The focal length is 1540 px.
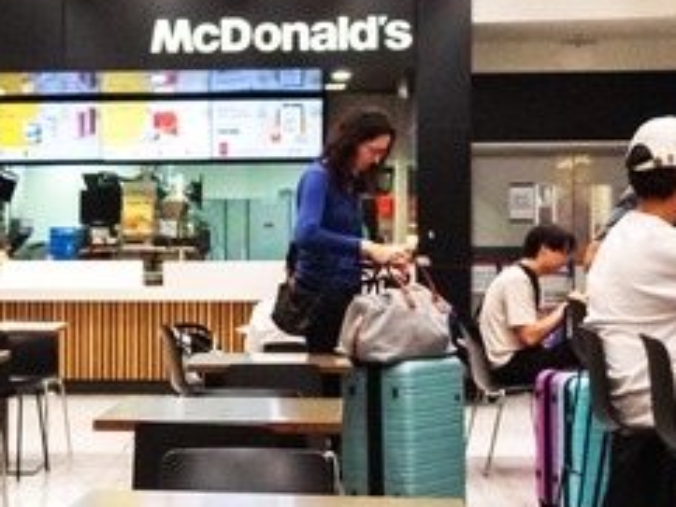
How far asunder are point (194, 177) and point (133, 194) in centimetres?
64

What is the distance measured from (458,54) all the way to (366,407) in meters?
7.37

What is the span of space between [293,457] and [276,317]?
281 cm

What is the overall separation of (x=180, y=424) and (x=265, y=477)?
78cm

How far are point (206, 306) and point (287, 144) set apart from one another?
1.78m

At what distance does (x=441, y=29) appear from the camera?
12.9 meters

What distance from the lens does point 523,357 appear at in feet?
25.5

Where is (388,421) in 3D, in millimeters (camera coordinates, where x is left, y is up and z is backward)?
(-183, -629, -5815)

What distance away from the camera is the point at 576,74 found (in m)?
14.4

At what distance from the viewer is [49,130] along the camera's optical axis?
13212 millimetres

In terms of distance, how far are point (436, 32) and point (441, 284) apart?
6.70 feet

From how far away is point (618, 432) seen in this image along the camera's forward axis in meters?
4.00

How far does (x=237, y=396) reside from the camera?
4.86 m

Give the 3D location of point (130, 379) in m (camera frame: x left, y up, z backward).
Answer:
(1.69, -1.03, -12.48)

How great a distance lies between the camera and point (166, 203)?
13182 millimetres

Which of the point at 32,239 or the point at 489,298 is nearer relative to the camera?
the point at 489,298

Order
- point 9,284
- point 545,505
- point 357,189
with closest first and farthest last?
point 357,189 < point 545,505 < point 9,284

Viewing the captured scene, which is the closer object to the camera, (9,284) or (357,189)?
(357,189)

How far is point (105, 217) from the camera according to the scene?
12.9 meters

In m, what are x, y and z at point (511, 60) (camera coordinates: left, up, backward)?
(-1.53, 1.73, -14.45)

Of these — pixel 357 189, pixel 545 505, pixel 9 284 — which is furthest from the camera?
pixel 9 284

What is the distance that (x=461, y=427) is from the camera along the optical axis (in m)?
6.18

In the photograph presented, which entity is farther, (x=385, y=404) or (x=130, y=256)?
(x=130, y=256)
